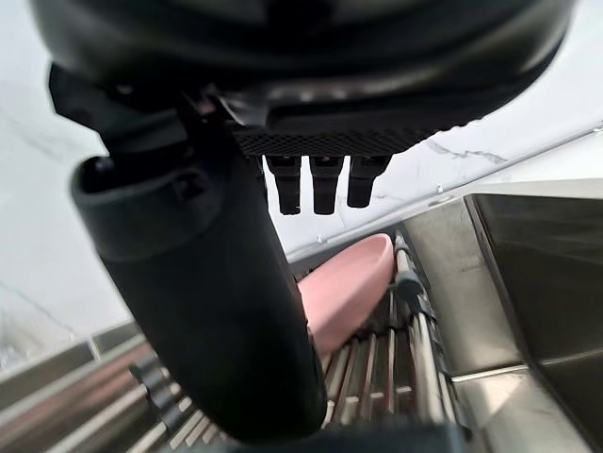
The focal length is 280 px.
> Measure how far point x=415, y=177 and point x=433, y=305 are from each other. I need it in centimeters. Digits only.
21.5
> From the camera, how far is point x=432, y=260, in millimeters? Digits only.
294
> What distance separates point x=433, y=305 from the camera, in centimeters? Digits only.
29.8
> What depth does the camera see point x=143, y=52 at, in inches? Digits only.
1.7
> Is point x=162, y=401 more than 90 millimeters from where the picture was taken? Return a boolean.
True
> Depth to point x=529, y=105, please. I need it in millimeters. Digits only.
386
